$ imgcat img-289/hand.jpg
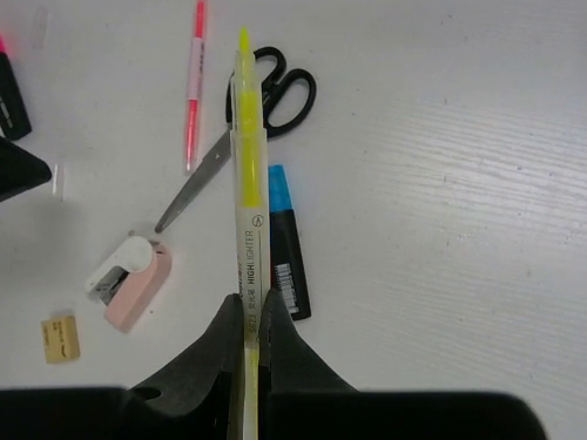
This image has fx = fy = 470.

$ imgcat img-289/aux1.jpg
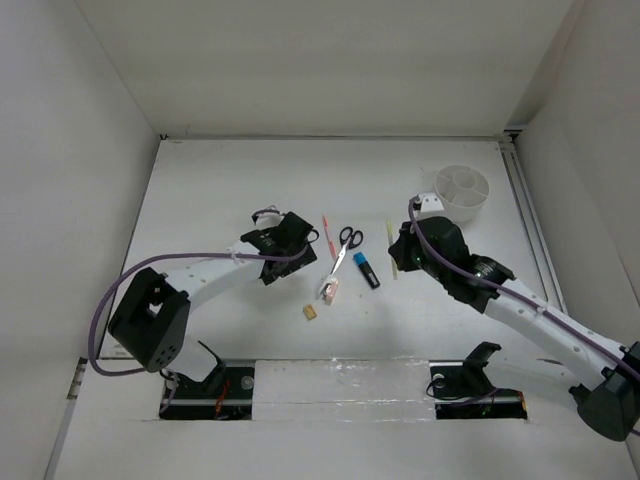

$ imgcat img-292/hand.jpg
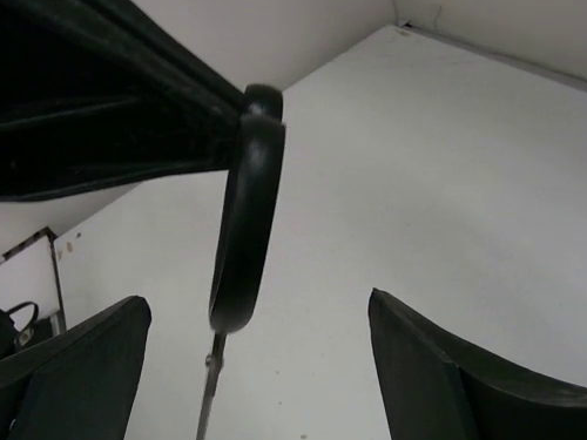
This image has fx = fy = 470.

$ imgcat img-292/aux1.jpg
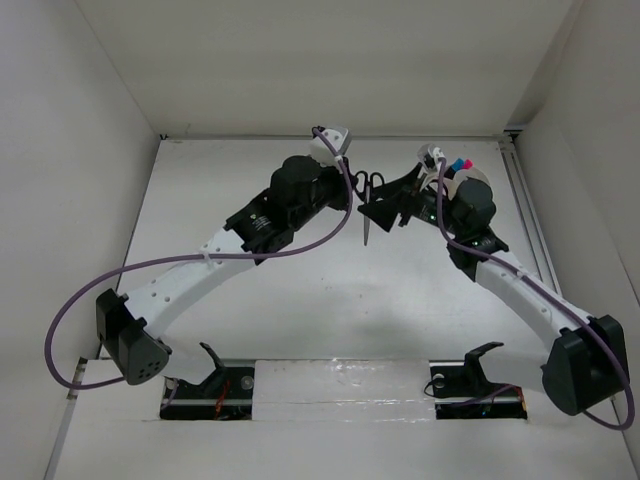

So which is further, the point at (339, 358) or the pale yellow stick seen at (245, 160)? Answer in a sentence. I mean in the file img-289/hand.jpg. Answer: The point at (339, 358), it's more distant.
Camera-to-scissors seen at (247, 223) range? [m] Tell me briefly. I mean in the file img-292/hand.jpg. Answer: Close to 0.110 m.
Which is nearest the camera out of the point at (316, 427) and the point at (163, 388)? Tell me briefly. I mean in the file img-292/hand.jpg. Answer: The point at (316, 427).
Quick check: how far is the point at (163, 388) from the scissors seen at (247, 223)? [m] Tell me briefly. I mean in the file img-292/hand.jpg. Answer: Just about 0.434 m.
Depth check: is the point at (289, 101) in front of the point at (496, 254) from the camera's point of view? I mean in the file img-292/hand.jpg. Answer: no
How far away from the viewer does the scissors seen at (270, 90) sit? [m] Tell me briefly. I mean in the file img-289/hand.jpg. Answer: Around 0.329 m.
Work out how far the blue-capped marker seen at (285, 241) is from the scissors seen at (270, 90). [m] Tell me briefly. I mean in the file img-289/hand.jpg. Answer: Best guess: 0.108 m.
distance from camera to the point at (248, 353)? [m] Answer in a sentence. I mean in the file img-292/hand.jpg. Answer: I'd say 0.477 m.
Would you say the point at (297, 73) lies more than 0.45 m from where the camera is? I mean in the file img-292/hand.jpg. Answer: yes
